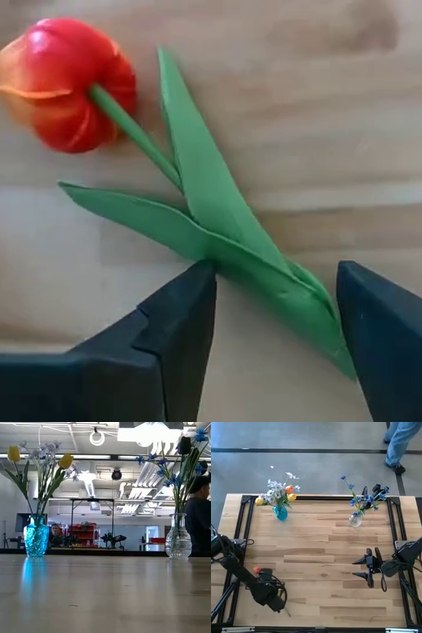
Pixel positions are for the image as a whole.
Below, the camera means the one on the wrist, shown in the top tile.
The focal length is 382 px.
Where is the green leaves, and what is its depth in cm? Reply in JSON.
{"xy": [209, 201], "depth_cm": 10.8}
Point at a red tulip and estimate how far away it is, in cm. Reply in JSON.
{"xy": [61, 81], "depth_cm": 9.6}
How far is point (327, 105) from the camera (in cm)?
11.0
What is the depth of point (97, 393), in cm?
3.7
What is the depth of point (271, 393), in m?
0.118
